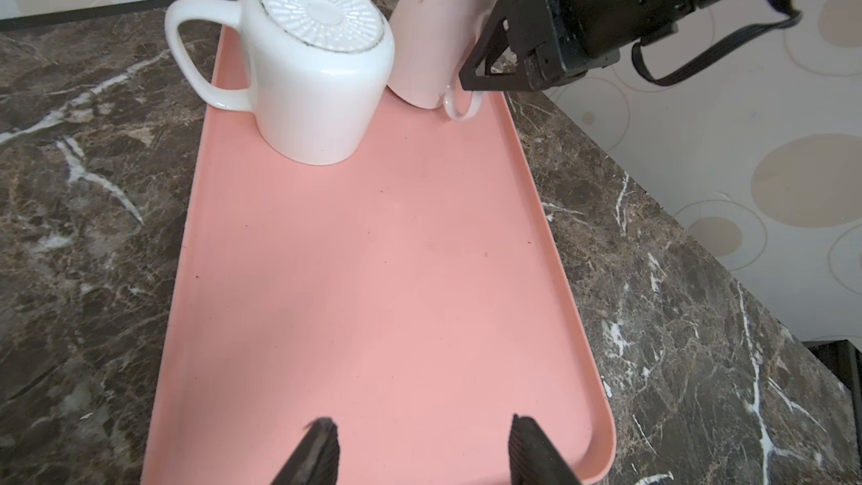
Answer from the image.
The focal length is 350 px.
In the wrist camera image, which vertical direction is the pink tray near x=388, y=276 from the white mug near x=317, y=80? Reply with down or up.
down
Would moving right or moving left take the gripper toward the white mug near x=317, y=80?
left
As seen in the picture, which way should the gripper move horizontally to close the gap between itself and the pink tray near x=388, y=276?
left
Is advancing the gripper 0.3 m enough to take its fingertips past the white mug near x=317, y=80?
yep
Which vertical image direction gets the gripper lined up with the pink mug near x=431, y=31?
up
